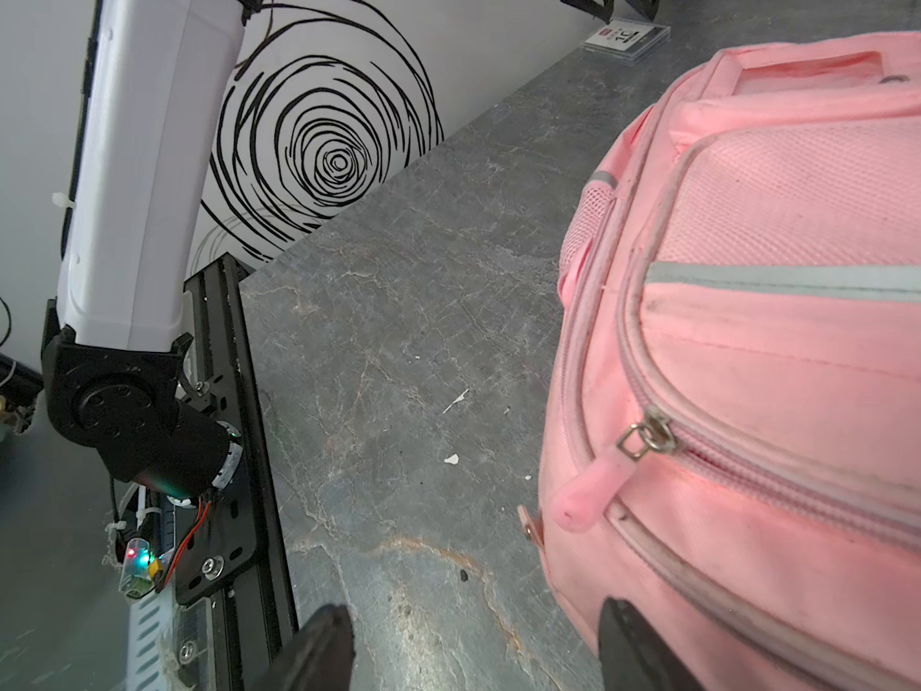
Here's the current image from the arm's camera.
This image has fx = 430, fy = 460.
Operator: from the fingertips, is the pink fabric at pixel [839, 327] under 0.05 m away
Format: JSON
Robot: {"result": false}
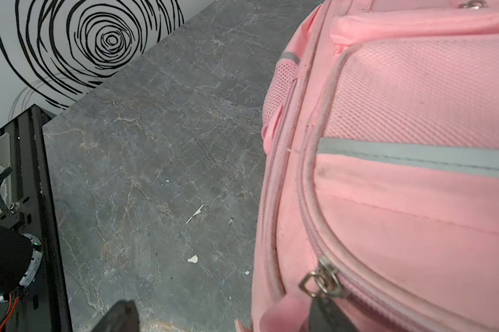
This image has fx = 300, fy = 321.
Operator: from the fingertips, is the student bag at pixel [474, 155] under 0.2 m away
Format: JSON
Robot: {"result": true}
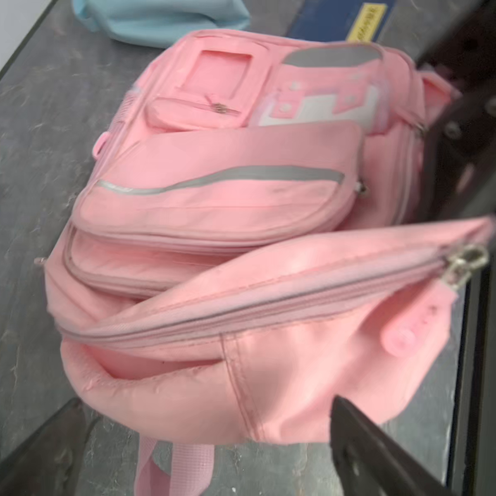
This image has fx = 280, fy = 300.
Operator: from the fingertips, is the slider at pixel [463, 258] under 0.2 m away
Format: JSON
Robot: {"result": true}
